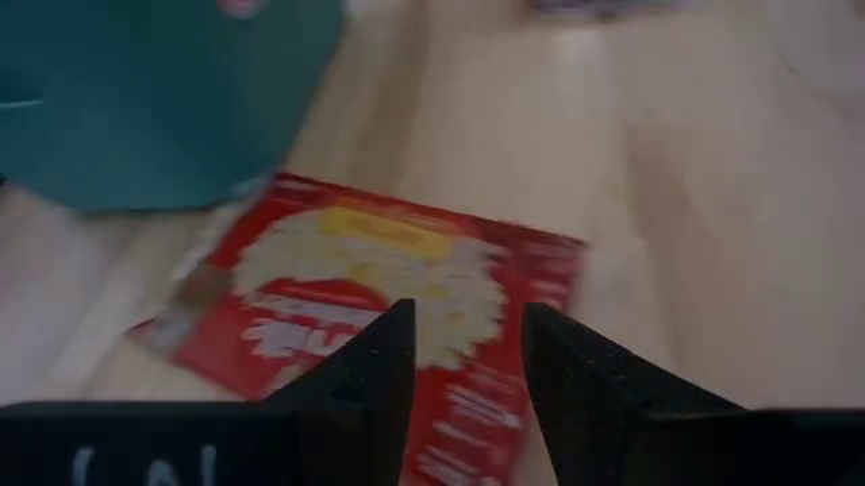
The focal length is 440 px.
From the fingertips, how far forward (along the gripper axis) is the popcorn bag at (x=334, y=250)?
(a) 78 mm
(b) 140 mm
(c) 25 mm
(d) 44 mm
(a)
sideways move needed to align with the popcorn bag at (x=334, y=250)?
(a) 53 mm left
(b) 53 mm right
(a)
